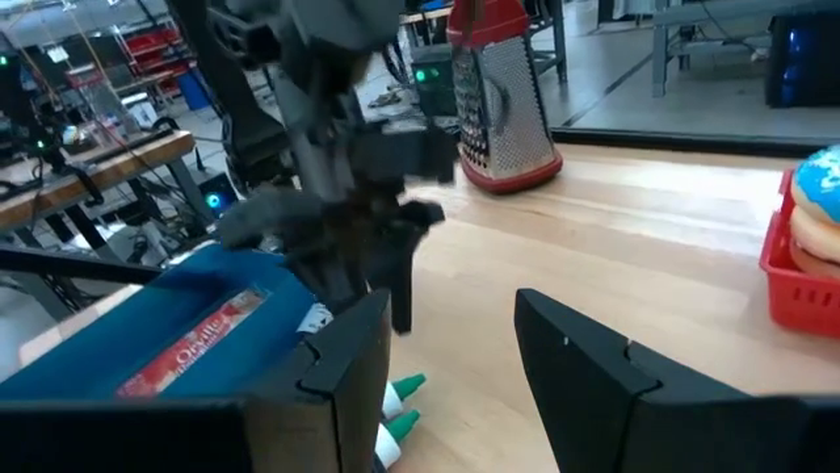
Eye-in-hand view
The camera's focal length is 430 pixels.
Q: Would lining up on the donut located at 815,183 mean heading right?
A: yes
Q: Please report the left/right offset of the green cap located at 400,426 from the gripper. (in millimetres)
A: Maybe 22 mm to the left.
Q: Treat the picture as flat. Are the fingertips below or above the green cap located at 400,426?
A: In the picture, the fingertips are above the green cap located at 400,426.
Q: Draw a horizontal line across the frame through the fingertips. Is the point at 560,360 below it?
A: Yes.
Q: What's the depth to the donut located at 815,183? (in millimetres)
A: Roughly 286 mm from the viewpoint.
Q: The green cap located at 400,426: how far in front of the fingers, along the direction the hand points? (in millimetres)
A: The green cap located at 400,426: 130 mm.
